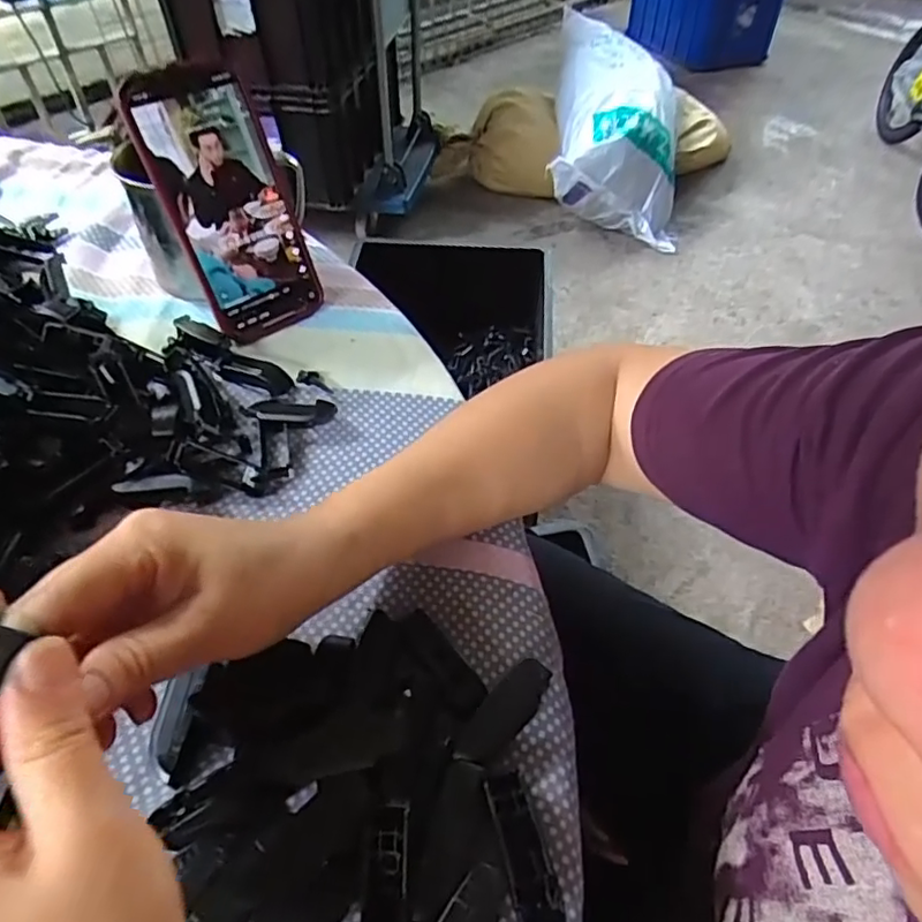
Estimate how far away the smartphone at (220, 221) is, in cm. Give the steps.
Edges: (165, 65), (279, 332)
Actual span across the view ≈ 18.5 cm
Apparent span = sqrt((279 - 165)^2 + (332 - 65)^2) = 290 px
Focal length ≈ 670 px
Depth = focal length * actual span / apparent span = 670 * 18.5 / 290 = 42.7 cm
